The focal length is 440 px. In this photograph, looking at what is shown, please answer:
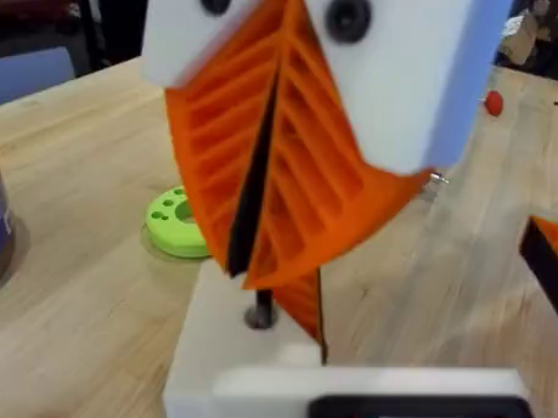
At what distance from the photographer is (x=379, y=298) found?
369 millimetres

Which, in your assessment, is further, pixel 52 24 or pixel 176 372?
pixel 52 24

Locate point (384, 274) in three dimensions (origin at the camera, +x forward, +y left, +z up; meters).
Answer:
(0.392, -0.096, -0.059)

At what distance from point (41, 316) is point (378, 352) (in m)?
0.252

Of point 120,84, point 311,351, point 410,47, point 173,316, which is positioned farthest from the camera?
point 120,84

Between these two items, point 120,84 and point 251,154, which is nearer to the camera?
point 251,154

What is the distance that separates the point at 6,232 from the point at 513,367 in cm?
40.0

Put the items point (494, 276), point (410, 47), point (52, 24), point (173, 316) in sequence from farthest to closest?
point (52, 24) → point (494, 276) → point (173, 316) → point (410, 47)

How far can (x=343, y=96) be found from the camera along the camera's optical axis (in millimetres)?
112

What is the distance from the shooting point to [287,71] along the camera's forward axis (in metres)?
0.125

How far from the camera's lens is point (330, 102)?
12.2 cm

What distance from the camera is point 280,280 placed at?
139mm

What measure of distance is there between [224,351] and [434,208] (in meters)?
0.402

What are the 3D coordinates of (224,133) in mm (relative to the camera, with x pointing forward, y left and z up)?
(146, 17, 25)

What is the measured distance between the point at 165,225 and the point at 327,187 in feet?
0.971

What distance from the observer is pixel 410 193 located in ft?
0.382

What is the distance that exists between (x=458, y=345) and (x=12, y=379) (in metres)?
0.314

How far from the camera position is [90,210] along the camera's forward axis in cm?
44.5

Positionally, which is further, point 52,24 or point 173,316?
point 52,24

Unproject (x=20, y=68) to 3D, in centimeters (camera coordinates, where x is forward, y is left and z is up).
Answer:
(138.8, 76.3, 41.6)

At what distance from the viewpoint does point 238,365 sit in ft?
0.378

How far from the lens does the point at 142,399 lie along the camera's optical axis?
295 mm
